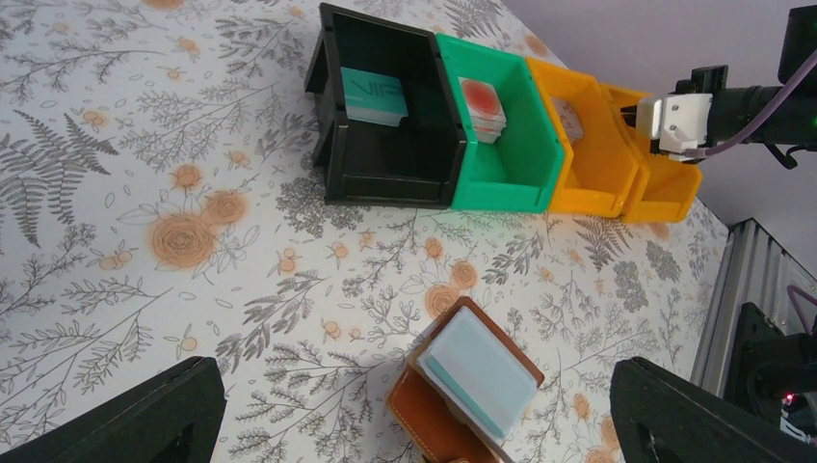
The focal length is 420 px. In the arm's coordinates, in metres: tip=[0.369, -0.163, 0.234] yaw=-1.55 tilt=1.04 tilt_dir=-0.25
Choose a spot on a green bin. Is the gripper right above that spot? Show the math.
Green bin: at (512, 168)
Going straight down, the gripper lands at: (277, 446)
Error right in the image ~ 0.216 m
Error up in the image ~ 0.291 m
Image right, in the arm's axes = (cos(yaw), sin(yaw)) = (cos(-1.55), sin(-1.55)) = (0.021, -1.000)
Image up, in the arm's axes = (-sin(yaw), cos(yaw)) = (1.000, 0.021)
Move = error right * image right + error up * image up = 0.216 * (0.021, -1.000) + 0.291 * (1.000, 0.021) = (0.296, -0.210) m
New position = tip + move = (0.369, -0.163) + (0.296, -0.210) = (0.665, -0.373) m
Length of the move = sqrt(0.296**2 + (-0.210)**2) = 0.363 m
Lined up (within 0.02 m)? 0.363 >= 0.02, so no
